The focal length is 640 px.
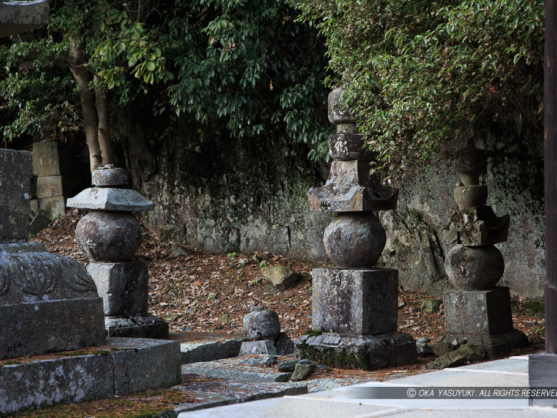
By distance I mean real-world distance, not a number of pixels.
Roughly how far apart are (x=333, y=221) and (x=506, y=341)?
2200 mm

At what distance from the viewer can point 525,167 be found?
8.23 m

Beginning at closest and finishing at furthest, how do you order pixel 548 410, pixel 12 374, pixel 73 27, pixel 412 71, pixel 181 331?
1. pixel 548 410
2. pixel 12 374
3. pixel 412 71
4. pixel 181 331
5. pixel 73 27

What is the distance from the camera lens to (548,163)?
2555 millimetres

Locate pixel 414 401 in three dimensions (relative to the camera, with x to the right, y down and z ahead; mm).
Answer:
(531, 748, 2504)

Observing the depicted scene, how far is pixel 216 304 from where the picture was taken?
31.1ft

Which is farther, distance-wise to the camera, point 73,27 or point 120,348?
point 73,27

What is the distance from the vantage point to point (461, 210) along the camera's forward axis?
6.69 metres

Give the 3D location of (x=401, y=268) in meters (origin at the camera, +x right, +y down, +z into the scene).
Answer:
(1.77, 0.86, 9.27)

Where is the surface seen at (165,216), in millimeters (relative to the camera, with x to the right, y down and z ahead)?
(-2087, 135, 11890)

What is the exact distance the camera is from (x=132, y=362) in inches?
152

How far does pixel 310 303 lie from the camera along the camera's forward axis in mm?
8974

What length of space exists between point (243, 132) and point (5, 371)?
6.48 m

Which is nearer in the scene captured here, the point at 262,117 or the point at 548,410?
the point at 548,410

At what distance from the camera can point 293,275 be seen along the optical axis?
9639mm

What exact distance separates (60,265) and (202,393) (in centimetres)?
115

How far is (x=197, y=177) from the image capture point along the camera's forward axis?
11589mm

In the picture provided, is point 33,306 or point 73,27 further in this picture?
point 73,27

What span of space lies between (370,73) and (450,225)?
2326 mm

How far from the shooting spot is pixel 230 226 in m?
11.1

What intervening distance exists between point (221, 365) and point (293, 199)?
5.33 m

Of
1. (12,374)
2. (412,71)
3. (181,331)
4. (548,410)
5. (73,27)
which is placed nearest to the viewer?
(548,410)

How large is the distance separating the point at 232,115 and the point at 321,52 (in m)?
1.57
